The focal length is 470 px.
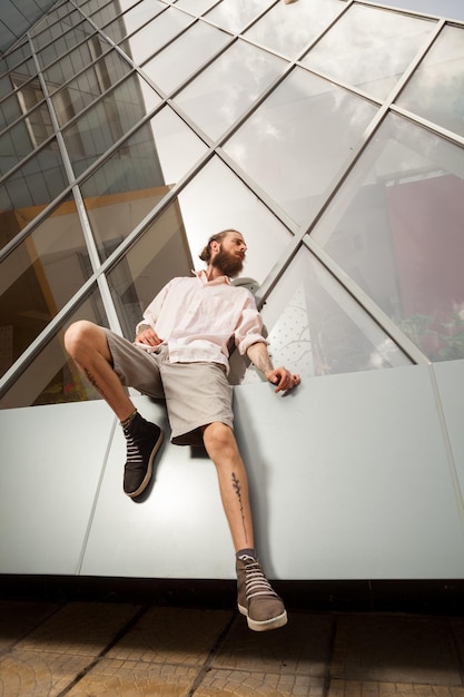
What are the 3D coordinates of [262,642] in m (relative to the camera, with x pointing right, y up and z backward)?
(0.13, -1.24, -1.97)

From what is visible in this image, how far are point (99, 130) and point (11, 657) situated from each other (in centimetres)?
593

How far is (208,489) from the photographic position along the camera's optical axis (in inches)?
85.7

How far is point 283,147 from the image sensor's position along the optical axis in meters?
4.65

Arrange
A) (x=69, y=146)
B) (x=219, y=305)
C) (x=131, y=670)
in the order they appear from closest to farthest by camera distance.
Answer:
(x=131, y=670), (x=219, y=305), (x=69, y=146)

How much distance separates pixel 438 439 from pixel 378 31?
6.22 meters

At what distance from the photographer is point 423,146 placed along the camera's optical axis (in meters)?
4.09

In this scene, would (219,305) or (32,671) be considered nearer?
(32,671)

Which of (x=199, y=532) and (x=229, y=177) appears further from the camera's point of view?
(x=229, y=177)

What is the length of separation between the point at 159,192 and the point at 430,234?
2.58 m

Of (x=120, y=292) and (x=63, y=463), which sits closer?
(x=63, y=463)

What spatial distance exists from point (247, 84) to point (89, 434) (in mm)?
5058

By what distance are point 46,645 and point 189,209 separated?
338 cm

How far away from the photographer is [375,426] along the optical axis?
2.15 m

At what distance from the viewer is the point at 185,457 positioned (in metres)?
2.30

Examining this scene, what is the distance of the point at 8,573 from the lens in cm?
218

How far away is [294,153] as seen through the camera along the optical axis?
14.9 ft

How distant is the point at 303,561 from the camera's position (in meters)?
1.88

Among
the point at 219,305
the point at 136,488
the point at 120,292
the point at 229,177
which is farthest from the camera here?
the point at 229,177

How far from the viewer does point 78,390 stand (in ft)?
9.99

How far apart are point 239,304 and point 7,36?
10585 millimetres

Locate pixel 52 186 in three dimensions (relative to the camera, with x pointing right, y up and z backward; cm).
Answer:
(-203, 183, -528)

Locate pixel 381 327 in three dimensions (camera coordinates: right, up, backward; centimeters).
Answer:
(89, 12, -279)
